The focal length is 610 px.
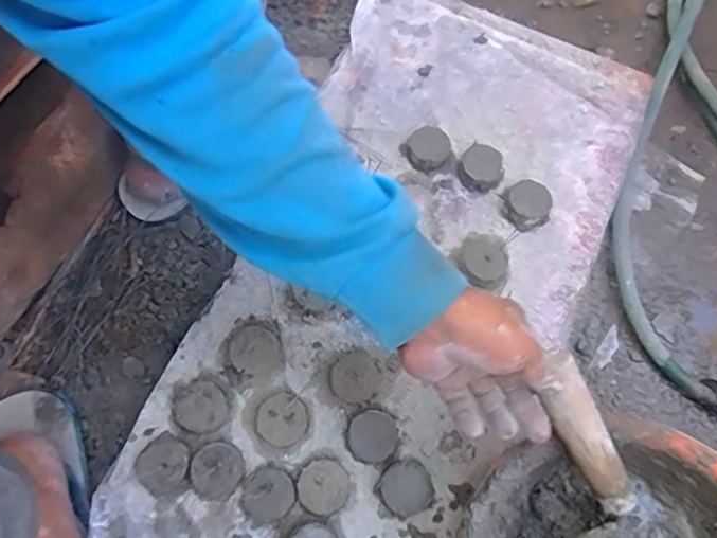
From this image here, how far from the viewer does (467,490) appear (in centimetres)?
52.6

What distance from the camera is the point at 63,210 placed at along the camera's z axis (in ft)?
2.045

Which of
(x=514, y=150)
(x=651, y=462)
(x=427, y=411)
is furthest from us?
(x=514, y=150)

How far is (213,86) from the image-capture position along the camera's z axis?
1.026 ft

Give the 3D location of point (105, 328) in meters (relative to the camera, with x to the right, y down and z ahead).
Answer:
(-0.261, 0.062, 0.642)

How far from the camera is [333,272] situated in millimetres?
340

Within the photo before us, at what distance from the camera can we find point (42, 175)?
0.587 metres

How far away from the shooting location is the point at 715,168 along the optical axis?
2.337 ft

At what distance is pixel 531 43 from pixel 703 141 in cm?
24.5

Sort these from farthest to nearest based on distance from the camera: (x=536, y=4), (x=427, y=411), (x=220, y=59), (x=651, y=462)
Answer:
(x=536, y=4)
(x=427, y=411)
(x=651, y=462)
(x=220, y=59)

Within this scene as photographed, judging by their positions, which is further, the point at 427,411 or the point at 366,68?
the point at 366,68

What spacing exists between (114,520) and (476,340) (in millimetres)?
365

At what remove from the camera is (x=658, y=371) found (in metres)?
0.630

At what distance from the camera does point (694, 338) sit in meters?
0.645

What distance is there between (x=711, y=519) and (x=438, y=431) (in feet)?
0.732

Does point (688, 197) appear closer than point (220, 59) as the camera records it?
No

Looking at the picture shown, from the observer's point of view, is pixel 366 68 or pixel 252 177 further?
pixel 366 68

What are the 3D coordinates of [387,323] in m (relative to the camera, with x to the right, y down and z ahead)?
(0.017, 0.031, 0.351)

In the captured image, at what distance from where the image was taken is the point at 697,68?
72.1cm

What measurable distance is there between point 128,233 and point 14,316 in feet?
0.451

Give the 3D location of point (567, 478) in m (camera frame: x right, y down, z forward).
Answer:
(0.173, 0.174, 0.505)

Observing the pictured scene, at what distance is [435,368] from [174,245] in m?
0.402

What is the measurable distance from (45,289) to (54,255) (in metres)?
0.039
